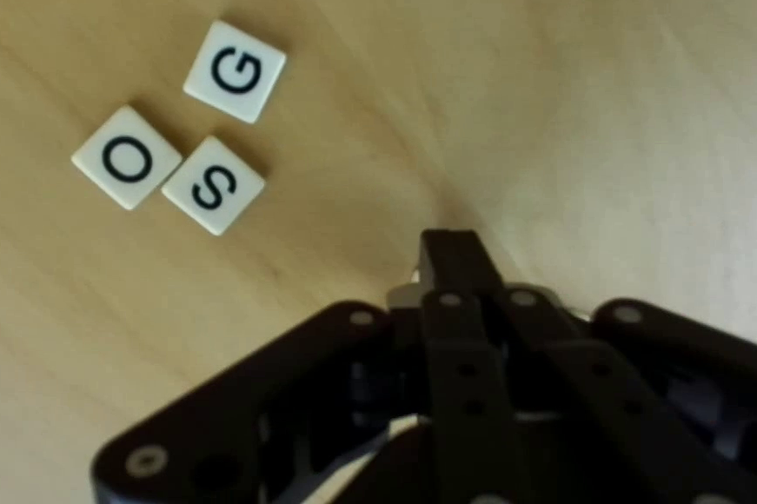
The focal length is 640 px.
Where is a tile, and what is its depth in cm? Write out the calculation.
Position in the image: (128, 159)
Opposite edges: (97, 130), (156, 186)
Apparent size = √((156 − 97)² + (186 − 130)²) = 81 px
Physical size ≈ 1.8 cm
Distance = focal length × physical size / apparent size = 640 × 1.8 / 81 = 14.2 cm
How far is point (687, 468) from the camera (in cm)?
7.5
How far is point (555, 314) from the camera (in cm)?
12.4
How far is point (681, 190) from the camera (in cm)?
18.5
